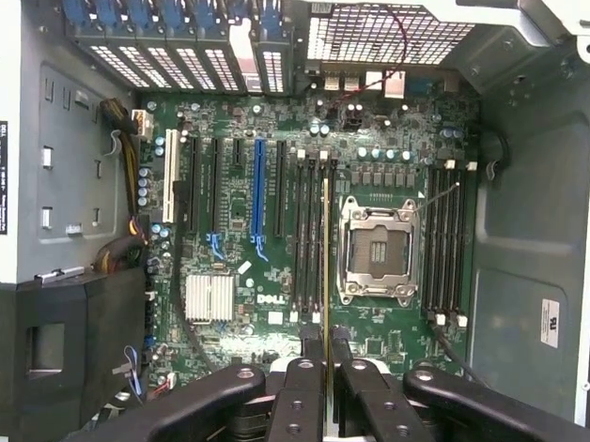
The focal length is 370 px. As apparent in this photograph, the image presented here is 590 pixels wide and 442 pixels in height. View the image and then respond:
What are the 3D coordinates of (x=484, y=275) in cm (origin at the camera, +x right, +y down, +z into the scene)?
(17.5, 5.0, 34.0)

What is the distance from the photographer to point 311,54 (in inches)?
12.13

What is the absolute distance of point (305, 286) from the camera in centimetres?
35.5

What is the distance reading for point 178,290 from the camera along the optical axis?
1.163 ft

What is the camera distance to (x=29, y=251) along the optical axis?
8.72 inches

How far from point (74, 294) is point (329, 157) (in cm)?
23.0

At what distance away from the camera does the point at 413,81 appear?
342 millimetres

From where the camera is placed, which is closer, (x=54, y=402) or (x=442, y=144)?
(x=54, y=402)

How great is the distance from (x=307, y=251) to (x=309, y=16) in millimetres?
202

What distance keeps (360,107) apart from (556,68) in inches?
5.98

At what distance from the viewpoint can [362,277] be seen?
35.2 cm

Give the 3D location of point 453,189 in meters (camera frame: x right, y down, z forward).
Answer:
(0.151, -0.030, 0.353)

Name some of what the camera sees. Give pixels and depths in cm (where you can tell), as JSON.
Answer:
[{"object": "ram", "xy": [326, 258]}, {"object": "socket", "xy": [377, 251], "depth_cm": 35.4}, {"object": "motherboard", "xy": [388, 323], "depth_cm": 35.8}]

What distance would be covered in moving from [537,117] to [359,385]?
0.268 metres

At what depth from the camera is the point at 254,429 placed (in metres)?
0.096

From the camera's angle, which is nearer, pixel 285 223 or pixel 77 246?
pixel 77 246

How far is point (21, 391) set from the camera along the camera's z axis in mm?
214

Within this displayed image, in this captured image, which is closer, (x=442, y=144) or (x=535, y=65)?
(x=535, y=65)
